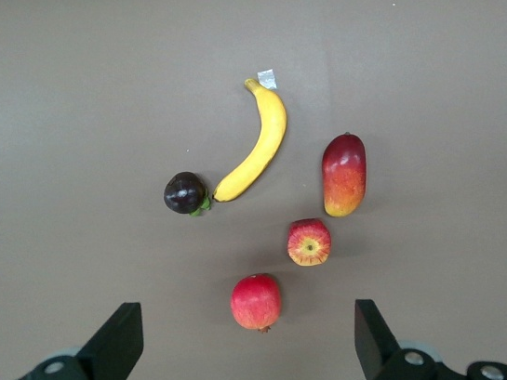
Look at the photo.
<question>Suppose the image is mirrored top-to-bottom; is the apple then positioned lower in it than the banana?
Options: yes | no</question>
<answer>no</answer>
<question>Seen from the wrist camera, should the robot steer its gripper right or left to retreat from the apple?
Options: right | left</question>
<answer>left</answer>
